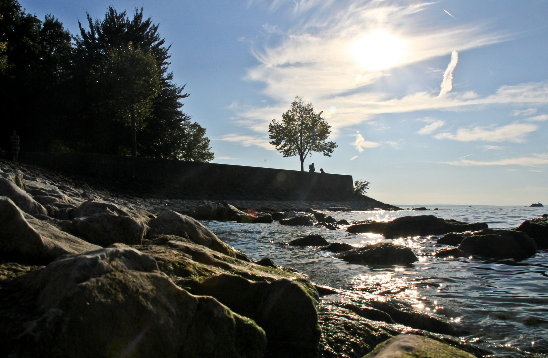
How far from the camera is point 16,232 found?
2.16m

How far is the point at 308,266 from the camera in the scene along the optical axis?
17.0 feet

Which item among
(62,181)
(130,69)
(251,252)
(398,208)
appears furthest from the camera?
(398,208)

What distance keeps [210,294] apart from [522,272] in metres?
5.00

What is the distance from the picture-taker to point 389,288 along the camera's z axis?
13.1 ft

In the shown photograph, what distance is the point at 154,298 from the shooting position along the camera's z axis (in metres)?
1.69

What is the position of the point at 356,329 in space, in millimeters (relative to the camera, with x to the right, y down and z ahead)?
(601, 1093, 2451)

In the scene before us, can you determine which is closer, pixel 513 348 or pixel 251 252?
pixel 513 348

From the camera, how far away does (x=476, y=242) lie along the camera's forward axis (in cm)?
654

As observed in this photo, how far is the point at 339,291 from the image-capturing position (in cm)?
371

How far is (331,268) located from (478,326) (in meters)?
2.28

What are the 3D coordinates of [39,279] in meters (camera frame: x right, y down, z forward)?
(-1.20, 0.52, 1.73)

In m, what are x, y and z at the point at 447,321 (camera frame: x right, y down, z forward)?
(1.52, 1.25, 2.96)

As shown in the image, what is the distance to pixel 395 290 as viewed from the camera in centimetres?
392

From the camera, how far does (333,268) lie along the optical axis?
16.4 feet

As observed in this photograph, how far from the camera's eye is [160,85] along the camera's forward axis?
22.3m

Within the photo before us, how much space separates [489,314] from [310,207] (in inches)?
731

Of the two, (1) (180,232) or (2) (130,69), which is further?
(2) (130,69)

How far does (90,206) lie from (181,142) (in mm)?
24825

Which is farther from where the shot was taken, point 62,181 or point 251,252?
point 62,181

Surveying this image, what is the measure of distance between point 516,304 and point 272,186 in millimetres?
20382

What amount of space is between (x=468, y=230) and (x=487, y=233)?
3.03m

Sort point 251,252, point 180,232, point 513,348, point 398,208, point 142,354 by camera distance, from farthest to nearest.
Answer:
point 398,208
point 251,252
point 180,232
point 513,348
point 142,354
